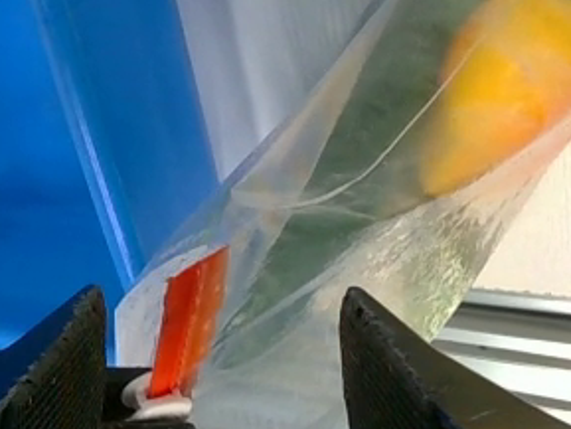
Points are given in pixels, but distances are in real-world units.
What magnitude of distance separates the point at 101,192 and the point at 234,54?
5.05 inches

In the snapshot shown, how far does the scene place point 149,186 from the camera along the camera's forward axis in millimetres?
404

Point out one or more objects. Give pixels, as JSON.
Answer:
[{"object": "zipper", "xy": [190, 325]}]

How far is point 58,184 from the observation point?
0.553m

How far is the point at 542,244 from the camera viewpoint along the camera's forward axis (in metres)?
0.409

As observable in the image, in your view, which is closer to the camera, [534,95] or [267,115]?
[534,95]

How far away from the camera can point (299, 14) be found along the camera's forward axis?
417mm

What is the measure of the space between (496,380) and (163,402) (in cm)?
8.3

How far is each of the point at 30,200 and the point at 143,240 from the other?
0.722ft

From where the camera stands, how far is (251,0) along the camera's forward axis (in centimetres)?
42.6

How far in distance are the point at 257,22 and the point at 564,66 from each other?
0.177 m

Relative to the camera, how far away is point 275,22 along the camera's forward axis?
1.393ft

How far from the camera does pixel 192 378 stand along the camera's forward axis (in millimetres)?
168

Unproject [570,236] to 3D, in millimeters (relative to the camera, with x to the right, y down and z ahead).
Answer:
(143, 11, 401)

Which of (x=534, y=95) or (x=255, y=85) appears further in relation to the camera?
(x=255, y=85)

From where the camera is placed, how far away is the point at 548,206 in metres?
0.399

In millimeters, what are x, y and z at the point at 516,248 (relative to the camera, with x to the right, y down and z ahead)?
(121, 18, 416)
